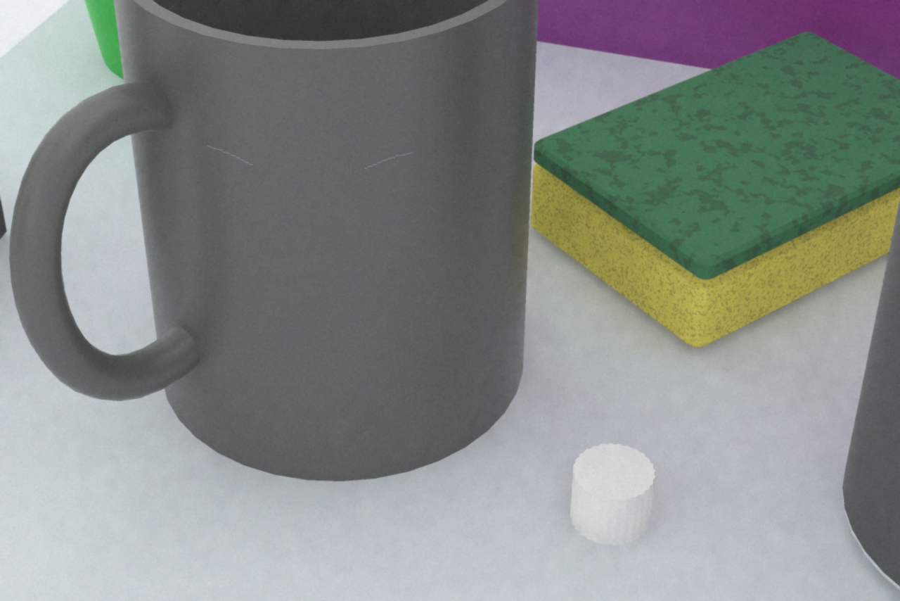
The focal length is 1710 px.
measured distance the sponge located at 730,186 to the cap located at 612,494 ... 10.2cm.
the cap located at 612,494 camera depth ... 35.9cm.
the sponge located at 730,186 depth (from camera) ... 42.5cm.
